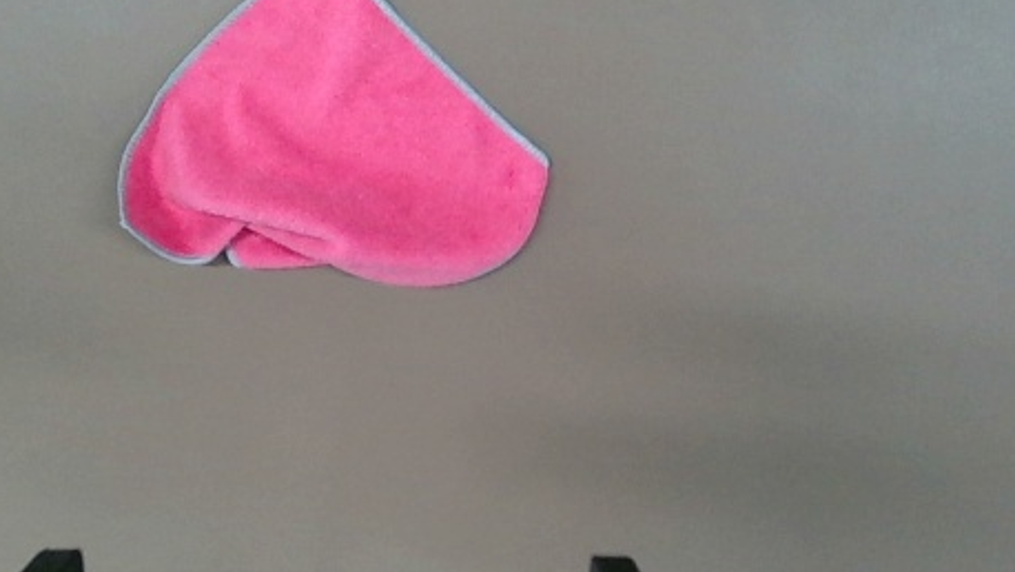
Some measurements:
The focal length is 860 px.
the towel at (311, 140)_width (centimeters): 20.8
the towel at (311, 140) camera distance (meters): 0.533
